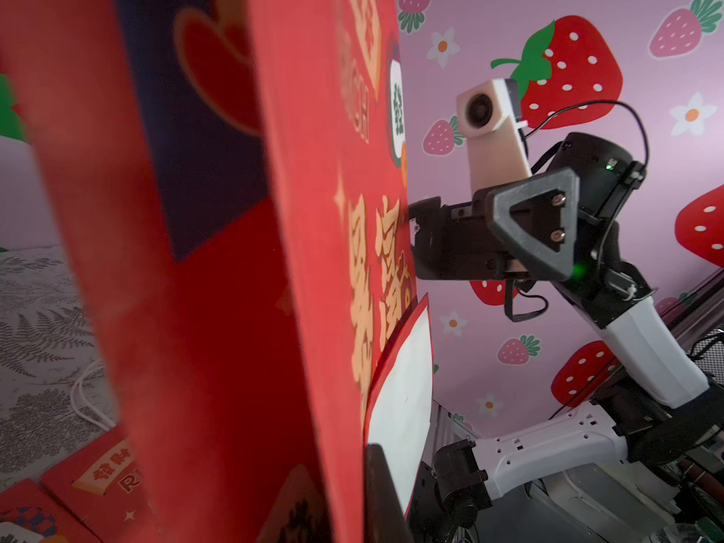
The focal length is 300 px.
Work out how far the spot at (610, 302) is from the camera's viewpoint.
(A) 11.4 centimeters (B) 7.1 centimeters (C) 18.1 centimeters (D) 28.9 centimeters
D
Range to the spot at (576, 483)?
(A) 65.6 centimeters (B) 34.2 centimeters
A
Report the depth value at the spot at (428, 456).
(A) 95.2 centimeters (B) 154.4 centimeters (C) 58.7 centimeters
C
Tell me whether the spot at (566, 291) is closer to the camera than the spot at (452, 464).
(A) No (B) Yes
B
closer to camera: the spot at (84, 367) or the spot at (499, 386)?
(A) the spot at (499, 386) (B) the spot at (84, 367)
B
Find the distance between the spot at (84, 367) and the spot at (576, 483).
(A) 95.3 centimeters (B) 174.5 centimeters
A
